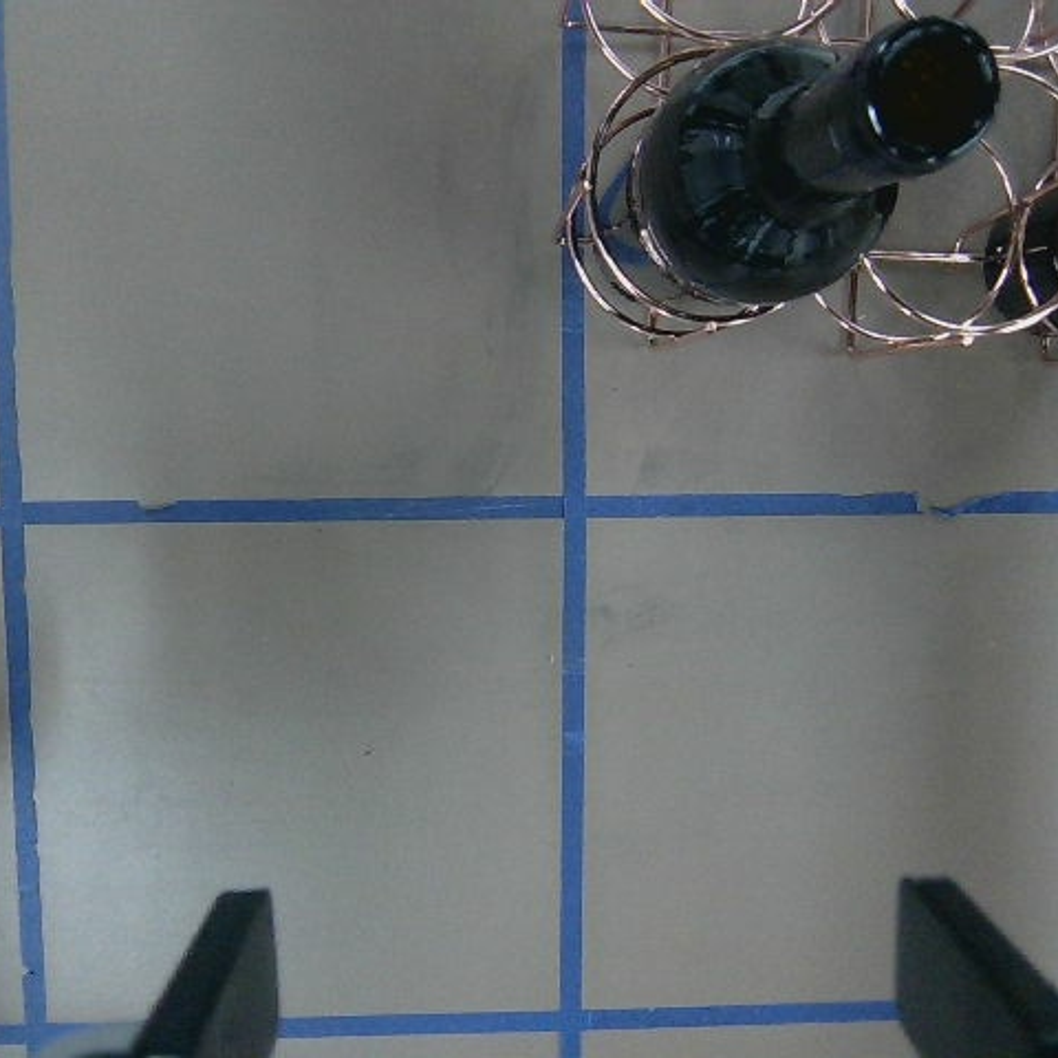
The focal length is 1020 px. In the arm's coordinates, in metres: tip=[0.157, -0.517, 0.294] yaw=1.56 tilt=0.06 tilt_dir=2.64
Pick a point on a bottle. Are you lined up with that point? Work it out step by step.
Bottle: at (770, 159)
Going straight down, the gripper lands at: (514, 633)
Offset right in the image ≈ 0.054 m
Offset up in the image ≈ 0.143 m
Image right, in the arm's axes = (cos(yaw), sin(yaw)) = (cos(1.56), sin(1.56)) = (0.011, 1.000)
Image up, in the arm's axes = (-sin(yaw), cos(yaw)) = (-1.000, 0.011)
Move = offset right × image right + offset up × image up = 0.054 × (0.011, 1.000) + 0.143 × (-1.000, 0.011) = (-0.142, 0.056) m
New position = tip + move = (0.157, -0.517) + (-0.142, 0.056) = (0.015, -0.461) m
Distance to move = √((-0.142)² + 0.056²) = 0.153 m
Lined up (within 0.02 m)? 0.153 ≥ 0.02, so no
